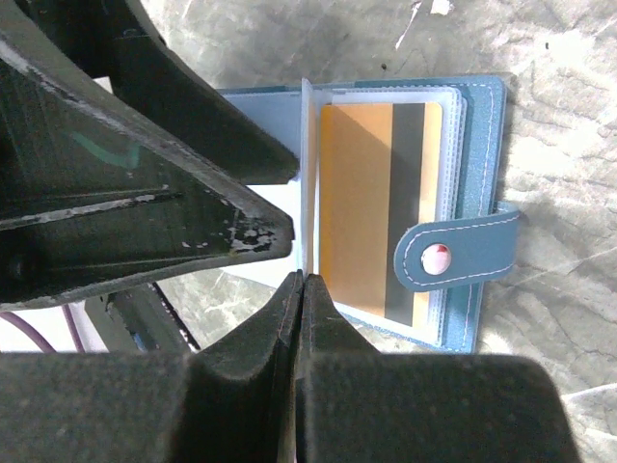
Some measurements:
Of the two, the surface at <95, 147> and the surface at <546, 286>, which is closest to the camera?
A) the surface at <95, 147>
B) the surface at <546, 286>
A)
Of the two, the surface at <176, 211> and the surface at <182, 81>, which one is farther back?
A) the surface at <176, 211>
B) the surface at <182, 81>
B)
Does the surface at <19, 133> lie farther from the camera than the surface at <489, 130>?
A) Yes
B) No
B)
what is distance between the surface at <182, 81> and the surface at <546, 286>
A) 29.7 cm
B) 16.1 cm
B)
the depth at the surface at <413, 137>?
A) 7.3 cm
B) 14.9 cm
B)
